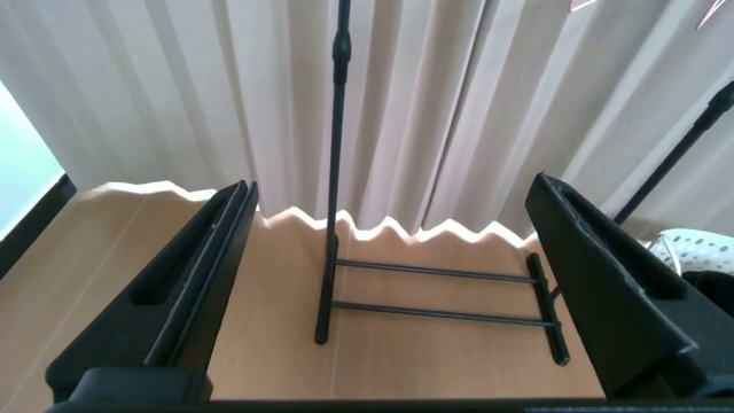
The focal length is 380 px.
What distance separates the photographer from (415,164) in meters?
1.229

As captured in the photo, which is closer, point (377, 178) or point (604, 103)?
point (604, 103)

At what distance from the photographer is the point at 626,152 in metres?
1.159

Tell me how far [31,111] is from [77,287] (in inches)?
23.79

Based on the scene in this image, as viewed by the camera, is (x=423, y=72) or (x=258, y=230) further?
(x=258, y=230)

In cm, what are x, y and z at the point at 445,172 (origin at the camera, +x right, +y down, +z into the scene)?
(27.2, -11.0, 121.4)

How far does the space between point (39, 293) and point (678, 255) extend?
6.928 ft

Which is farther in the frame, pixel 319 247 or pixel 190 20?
pixel 319 247

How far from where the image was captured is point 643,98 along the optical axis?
1040 mm

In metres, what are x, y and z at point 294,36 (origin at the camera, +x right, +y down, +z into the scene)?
(-0.175, -0.440, 0.963)

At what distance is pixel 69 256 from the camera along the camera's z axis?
130.0 cm

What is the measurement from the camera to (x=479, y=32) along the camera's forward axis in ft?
2.944

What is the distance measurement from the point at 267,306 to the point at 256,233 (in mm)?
319

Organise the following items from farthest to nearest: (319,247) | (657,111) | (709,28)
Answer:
1. (319,247)
2. (657,111)
3. (709,28)

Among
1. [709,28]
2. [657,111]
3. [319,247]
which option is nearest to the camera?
[709,28]

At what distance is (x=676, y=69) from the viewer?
96.5 cm

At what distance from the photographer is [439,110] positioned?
1048 millimetres

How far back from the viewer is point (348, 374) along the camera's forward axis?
1109 millimetres

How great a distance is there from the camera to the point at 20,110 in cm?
127.3

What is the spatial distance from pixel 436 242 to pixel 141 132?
113.6 centimetres

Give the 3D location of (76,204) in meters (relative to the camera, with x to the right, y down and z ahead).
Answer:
(-1.130, -0.006, 1.467)

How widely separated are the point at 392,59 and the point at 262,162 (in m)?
0.577

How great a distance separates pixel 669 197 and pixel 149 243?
186.0 centimetres
